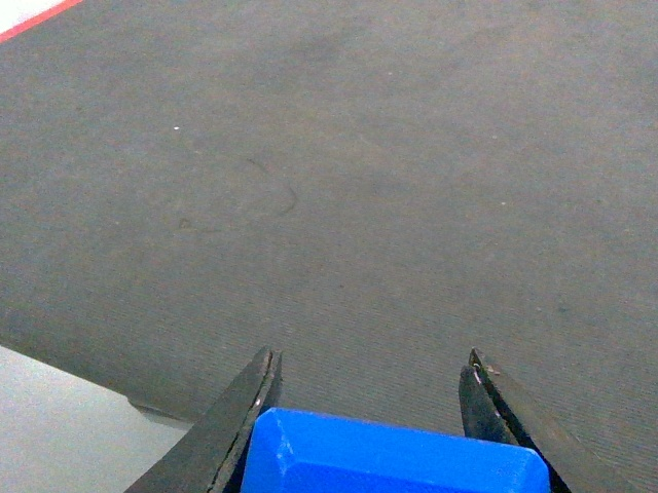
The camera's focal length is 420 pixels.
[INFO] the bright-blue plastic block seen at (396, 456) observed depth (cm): 6.2
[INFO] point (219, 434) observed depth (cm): 7.1
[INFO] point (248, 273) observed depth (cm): 34.0
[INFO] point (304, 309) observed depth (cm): 31.4
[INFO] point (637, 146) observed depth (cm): 43.9
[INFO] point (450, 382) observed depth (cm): 27.1
